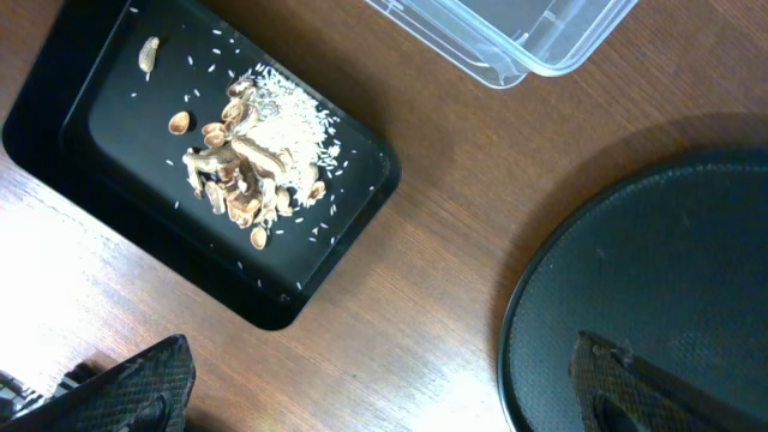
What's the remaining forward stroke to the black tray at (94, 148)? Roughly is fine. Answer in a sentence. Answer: The along-axis distance from the fingertips to the black tray at (94, 148) works out to 26 centimeters.
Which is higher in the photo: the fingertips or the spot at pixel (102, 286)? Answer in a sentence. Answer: The spot at pixel (102, 286) is higher in the photo.
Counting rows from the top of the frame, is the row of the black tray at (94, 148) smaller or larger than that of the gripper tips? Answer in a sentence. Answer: The row number is smaller for the black tray at (94, 148).
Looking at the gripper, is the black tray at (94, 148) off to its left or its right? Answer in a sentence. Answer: The black tray at (94, 148) lies to the gripper's left.
